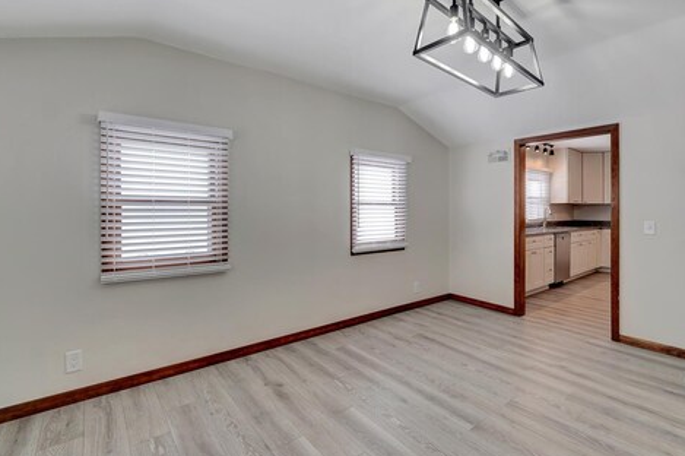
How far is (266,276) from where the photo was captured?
310 centimetres

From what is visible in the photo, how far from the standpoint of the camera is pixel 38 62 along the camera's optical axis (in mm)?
2059

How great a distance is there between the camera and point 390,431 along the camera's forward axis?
6.63 ft

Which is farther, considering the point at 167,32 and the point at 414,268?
the point at 414,268

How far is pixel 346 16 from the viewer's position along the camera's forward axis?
7.13ft

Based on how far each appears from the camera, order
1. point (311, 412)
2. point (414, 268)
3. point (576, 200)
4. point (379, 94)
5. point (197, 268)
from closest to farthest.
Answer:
point (311, 412)
point (197, 268)
point (379, 94)
point (414, 268)
point (576, 200)

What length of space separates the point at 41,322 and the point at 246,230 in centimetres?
148

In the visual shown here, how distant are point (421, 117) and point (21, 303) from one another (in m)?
4.16

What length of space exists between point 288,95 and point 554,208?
599 centimetres

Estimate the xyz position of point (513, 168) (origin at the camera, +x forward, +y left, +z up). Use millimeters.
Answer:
(4063, -2049, 724)

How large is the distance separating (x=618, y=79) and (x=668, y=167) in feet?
2.98

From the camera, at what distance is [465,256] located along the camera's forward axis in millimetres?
4667

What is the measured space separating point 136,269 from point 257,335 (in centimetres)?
119

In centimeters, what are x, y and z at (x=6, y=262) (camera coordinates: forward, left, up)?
(202, 207, -21)

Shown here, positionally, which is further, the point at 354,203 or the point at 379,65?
the point at 354,203

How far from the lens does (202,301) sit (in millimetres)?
2756

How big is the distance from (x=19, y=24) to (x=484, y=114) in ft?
13.2

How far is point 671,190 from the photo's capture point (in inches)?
118

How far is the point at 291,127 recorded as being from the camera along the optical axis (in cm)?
320

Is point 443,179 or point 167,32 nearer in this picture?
point 167,32

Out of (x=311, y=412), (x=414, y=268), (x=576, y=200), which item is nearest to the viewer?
(x=311, y=412)

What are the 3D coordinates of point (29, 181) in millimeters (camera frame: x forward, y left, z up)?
(2063, 1987, 296)

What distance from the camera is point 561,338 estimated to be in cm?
343
